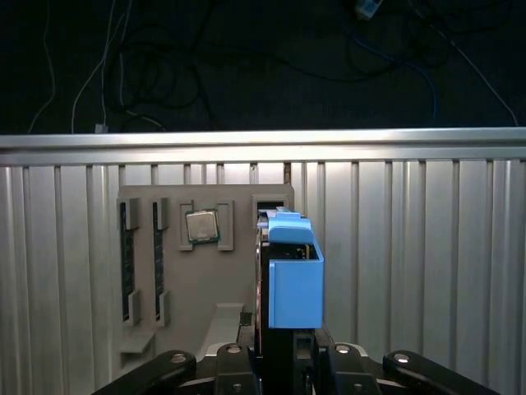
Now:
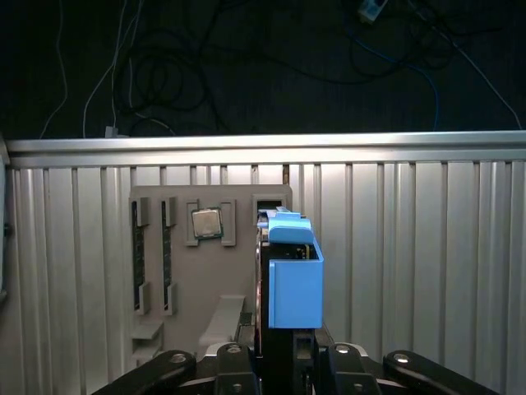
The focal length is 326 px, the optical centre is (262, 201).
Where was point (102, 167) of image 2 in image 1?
[88, 165]
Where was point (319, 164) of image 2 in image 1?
[323, 163]
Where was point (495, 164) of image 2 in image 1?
[509, 162]
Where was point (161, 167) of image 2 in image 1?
[152, 165]
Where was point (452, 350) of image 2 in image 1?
[464, 360]
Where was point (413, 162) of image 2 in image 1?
[423, 160]
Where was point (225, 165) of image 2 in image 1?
[222, 163]
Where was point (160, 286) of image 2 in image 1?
[152, 295]
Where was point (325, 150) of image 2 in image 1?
[329, 147]
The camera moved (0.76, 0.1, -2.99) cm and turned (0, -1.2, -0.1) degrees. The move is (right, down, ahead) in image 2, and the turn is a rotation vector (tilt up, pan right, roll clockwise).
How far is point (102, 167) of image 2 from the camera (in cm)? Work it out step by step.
In image 1: (88, 165)
Lens distortion: small
Corrected for the turn = (88, 165) rotated by (0, 1.2, 0.1) degrees = (97, 165)
Shift in x = 97 - 102 = -5 px, too small to triangulate
Depth by eye: about 42.8 cm
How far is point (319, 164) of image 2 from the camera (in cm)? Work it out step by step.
In image 1: (323, 163)
Lens distortion: small
Corrected for the turn = (323, 163) rotated by (0, 1.2, 0.1) degrees = (330, 163)
Shift in x = 330 - 319 = 11 px
Pixels from centre = 330 - 262 = 68 px
Depth = (focal length * move right - pixels from centre * move ahead) / shift = (326 * 0.76 - 68 * (-2.99)) / 11 = (247.76 - (-203.32)) / 11 = 451.08 / 11 = 41.0 cm
